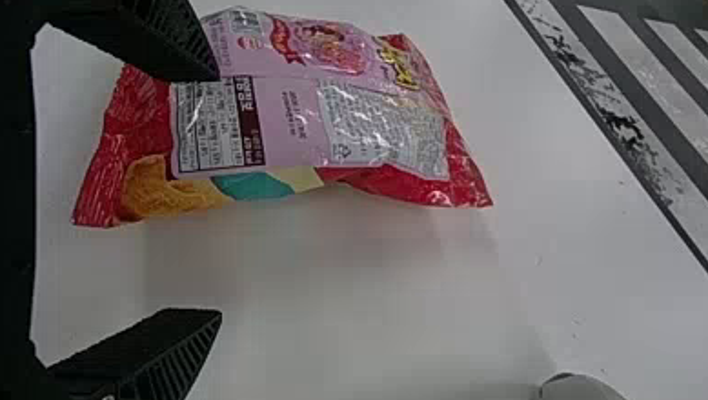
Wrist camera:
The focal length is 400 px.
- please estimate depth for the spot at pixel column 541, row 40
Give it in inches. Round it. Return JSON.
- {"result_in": 91}
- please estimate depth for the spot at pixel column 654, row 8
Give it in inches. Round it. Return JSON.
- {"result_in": 140}
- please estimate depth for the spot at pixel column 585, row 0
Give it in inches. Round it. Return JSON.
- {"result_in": 117}
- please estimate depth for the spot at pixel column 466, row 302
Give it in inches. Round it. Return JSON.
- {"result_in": 11}
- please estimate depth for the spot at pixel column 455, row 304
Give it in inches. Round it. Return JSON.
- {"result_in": 11}
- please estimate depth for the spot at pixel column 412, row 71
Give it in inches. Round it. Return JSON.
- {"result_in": 11}
